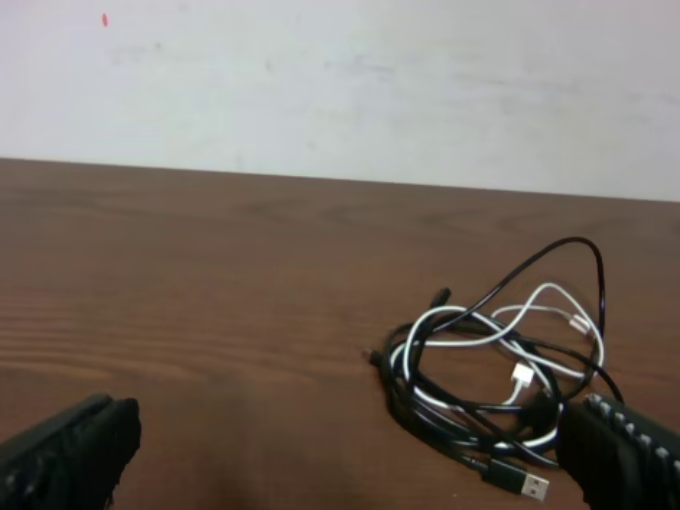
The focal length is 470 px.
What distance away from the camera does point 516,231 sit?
527mm

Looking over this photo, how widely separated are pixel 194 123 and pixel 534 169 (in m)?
0.44

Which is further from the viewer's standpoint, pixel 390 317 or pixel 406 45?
pixel 406 45

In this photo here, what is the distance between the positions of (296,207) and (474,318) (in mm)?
253

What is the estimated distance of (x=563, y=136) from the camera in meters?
0.59

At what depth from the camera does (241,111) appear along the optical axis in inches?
22.13

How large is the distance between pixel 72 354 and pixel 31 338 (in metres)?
0.04

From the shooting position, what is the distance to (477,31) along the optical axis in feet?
1.73

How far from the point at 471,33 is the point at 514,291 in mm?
301

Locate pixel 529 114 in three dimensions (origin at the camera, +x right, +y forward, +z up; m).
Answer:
(0.234, 0.574, 0.173)

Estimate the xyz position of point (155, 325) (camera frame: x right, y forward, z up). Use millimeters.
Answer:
(-138, 352, -53)

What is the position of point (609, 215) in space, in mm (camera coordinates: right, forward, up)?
(344, 586, 49)

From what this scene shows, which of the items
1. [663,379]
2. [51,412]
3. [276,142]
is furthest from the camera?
[276,142]

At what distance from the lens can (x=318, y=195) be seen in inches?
22.19

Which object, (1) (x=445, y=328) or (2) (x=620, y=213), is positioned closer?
(1) (x=445, y=328)

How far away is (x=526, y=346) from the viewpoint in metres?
0.35

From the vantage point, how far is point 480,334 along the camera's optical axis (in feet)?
1.23

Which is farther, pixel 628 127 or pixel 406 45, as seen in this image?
pixel 628 127

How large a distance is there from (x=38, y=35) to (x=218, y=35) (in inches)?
7.69

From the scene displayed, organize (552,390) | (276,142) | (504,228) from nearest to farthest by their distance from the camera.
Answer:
(552,390) → (504,228) → (276,142)

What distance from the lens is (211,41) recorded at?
1.718ft

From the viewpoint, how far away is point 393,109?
56.5 cm

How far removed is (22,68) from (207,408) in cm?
47.4
